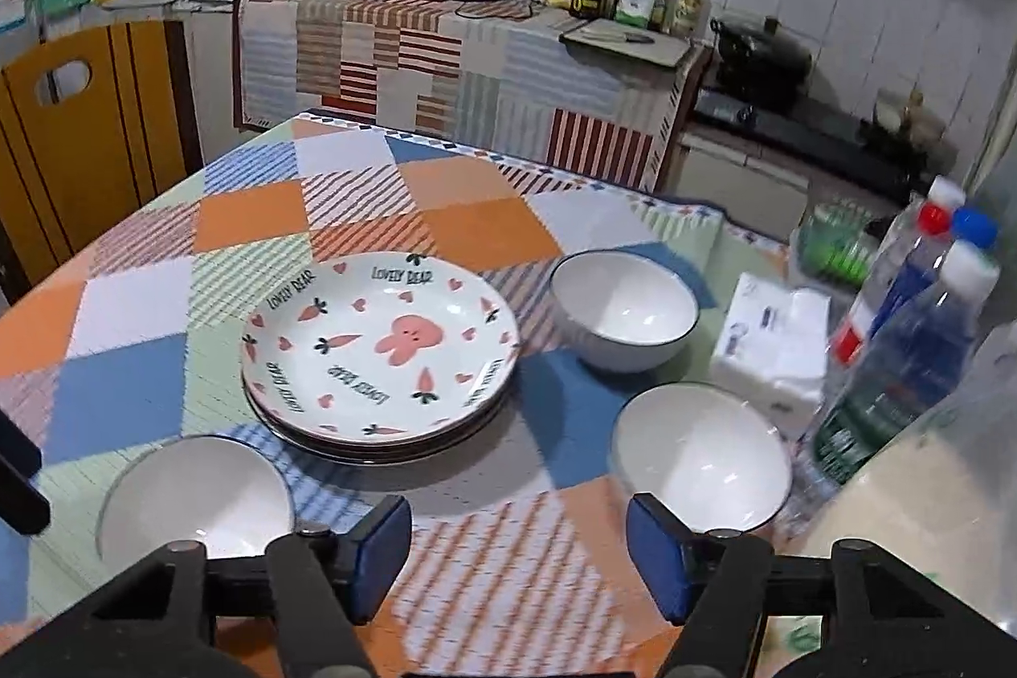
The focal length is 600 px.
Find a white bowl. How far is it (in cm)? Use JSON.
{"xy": [625, 311], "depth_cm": 50.4}
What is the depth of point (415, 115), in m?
1.512
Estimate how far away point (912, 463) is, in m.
0.230
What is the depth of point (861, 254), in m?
0.490
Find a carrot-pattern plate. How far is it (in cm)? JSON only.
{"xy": [384, 347], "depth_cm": 44.1}
